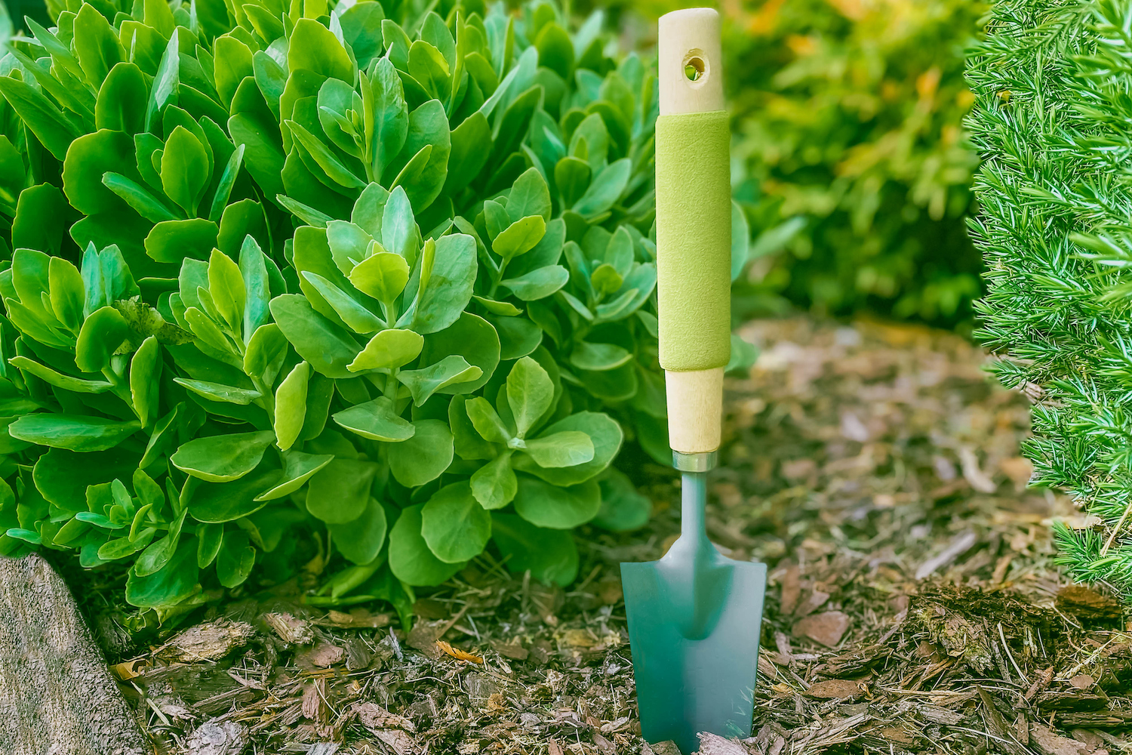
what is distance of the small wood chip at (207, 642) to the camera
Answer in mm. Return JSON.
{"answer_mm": 393}
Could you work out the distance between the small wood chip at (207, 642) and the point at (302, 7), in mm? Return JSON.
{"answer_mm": 241}
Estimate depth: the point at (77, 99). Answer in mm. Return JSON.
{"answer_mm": 381}
